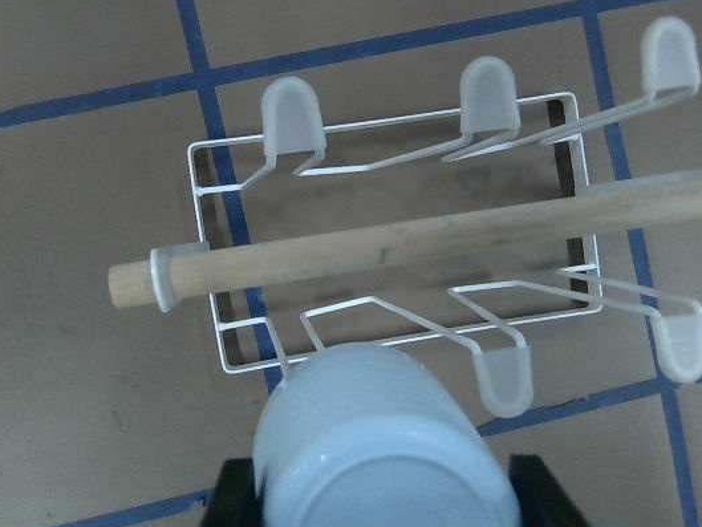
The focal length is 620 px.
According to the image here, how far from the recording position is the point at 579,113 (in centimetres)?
37.5

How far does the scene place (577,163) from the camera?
37.2cm

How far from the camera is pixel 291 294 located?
36.0cm

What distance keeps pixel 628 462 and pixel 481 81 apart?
28.8 centimetres

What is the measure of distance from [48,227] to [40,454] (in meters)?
0.130

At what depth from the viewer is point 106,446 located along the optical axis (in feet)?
1.153

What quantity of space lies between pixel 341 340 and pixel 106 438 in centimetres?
14.6

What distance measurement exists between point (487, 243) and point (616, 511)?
0.920 feet

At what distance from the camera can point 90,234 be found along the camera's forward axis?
0.346m

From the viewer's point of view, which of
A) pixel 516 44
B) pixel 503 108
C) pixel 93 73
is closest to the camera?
pixel 503 108

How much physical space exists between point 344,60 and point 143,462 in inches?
10.25

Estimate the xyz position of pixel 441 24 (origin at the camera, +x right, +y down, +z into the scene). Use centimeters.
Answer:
(5.3, -14.0, 36.4)

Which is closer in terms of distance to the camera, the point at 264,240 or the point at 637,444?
the point at 264,240

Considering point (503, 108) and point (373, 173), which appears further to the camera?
point (373, 173)

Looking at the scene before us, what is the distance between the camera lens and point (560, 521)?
121 millimetres

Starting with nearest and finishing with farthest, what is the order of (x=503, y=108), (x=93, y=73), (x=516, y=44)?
1. (x=503, y=108)
2. (x=93, y=73)
3. (x=516, y=44)

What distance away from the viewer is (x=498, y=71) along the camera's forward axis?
0.210 m

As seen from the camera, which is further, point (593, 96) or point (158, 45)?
point (593, 96)

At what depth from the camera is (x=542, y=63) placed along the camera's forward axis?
0.371m

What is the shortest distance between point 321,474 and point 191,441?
24.0 centimetres

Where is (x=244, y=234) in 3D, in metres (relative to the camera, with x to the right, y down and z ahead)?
(-0.061, -0.017, 0.356)

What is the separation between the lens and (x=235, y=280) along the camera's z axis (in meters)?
0.186

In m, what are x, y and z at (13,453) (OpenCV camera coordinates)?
(-0.192, 0.108, 0.345)
